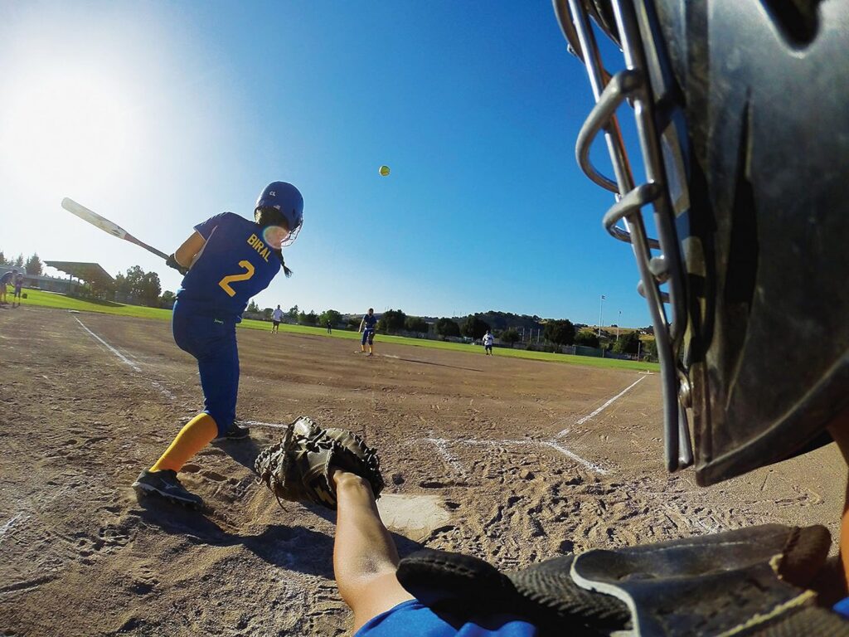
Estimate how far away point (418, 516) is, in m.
2.174
